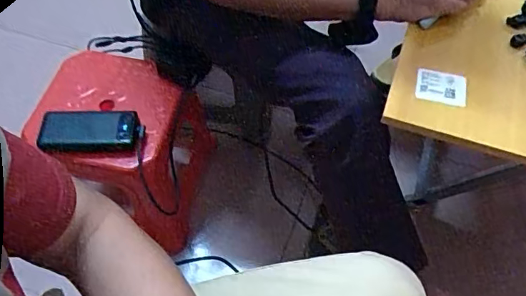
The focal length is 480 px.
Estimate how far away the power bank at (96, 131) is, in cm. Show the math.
Edges: (39, 131), (144, 131)
Real span ≈ 17.1 cm
Span in pixels = 144 − 39 = 105 px
Depth = focal length × real span / span in pixels = 480 × 17.1 / 105 = 78.2 cm
